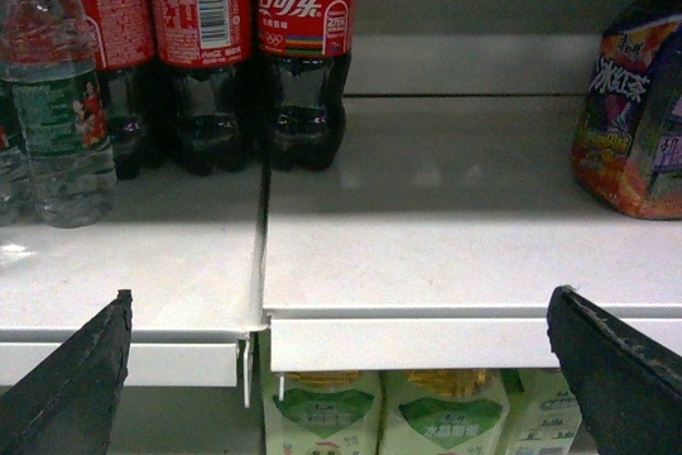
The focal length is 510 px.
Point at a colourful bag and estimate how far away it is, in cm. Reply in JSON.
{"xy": [632, 124], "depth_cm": 35.9}
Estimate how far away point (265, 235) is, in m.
0.37
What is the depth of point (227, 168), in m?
0.46
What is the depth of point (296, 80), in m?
0.41
